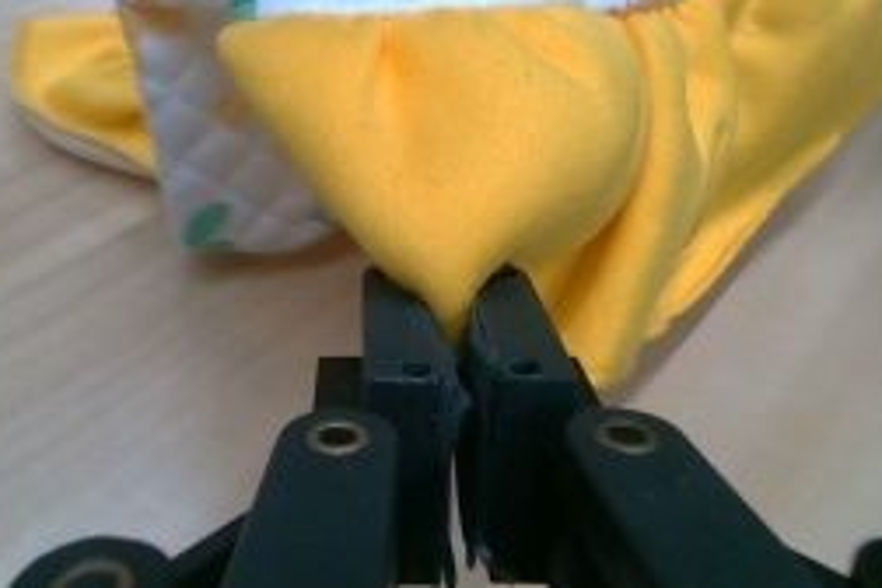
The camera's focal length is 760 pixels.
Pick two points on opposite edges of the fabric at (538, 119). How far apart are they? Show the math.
Actual span ≈ 21.4 cm
Edges: (43, 119), (859, 119)
Span in pixels = 859 − 43 = 816 px
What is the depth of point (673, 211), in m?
0.14
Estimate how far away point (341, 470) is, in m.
0.07
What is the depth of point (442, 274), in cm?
9.6
